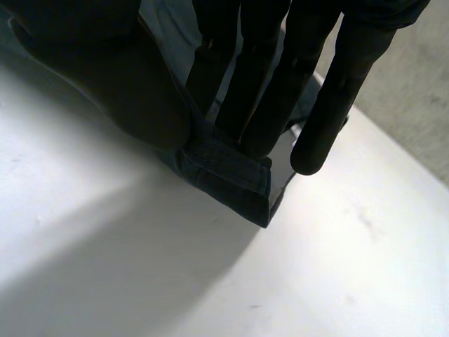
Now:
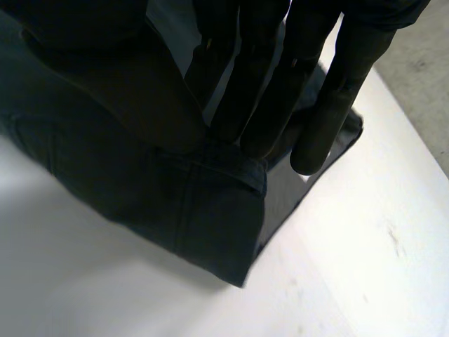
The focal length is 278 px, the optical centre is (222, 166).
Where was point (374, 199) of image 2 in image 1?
[334, 185]
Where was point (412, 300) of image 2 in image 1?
[403, 285]
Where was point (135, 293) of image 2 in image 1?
out of view
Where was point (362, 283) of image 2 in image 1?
[342, 283]
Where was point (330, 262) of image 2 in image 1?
[297, 269]
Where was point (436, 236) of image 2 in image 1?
[409, 208]
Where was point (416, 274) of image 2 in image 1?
[400, 254]
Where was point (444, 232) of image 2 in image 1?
[416, 203]
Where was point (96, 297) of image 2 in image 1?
out of view
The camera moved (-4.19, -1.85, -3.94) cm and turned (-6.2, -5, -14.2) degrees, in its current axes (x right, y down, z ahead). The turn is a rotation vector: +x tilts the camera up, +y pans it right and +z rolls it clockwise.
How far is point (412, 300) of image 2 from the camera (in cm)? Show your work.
Same point in image 1: (403, 285)
Lens distortion: small
Corrected for the turn = (403, 285) rotated by (6.2, 5, 14.2) degrees = (397, 300)
Disparity in x = 397 - 412 = -15 px
Pixels from centre = 397 - 222 = 175 px
Depth = (focal length × move right - pixels from centre × move ahead) / disparity = (278 × (-4.19) - 175 × (-3.94)) / (-15) = (-1164.82 - (-689.5)) / (-15) = -475.32 / (-15) = 31.7 cm
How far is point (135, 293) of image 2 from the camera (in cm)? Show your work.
Same point in image 1: out of view, so can't triangulate
Depth ≈ 15.4 cm
